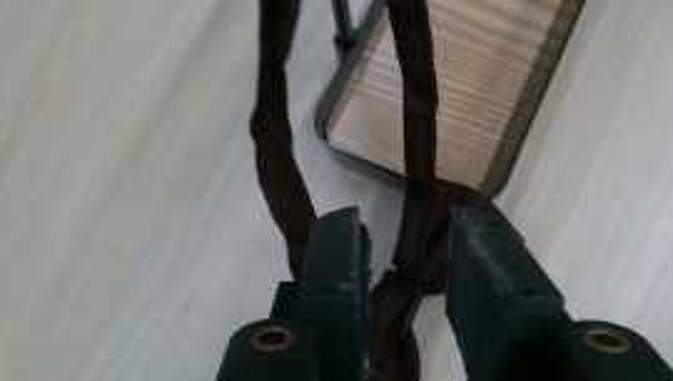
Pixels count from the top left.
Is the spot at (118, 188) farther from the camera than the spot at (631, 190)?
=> Yes.
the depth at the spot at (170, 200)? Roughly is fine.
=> 30 cm.
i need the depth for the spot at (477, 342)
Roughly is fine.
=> 9 cm.
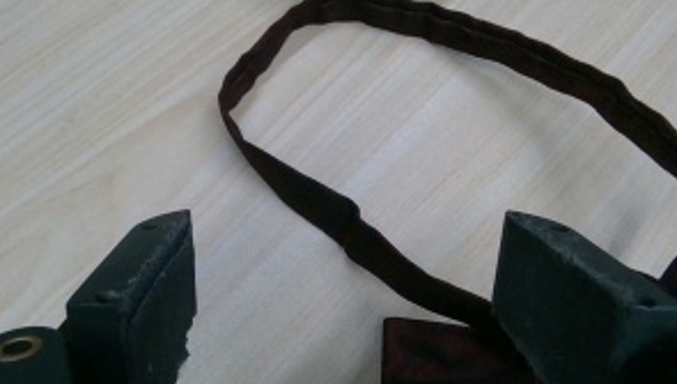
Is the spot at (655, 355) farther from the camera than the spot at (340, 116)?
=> No.
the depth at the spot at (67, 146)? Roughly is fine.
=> 18 cm.
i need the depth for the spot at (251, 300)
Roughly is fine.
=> 15 cm.
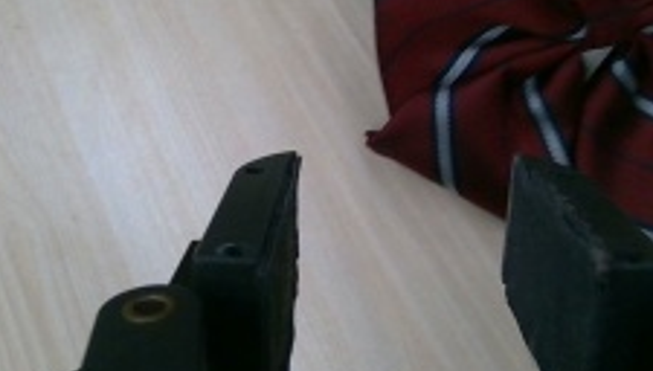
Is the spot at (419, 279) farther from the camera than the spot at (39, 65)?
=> No.
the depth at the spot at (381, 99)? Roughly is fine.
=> 22 cm.
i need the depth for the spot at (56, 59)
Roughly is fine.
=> 24 cm.
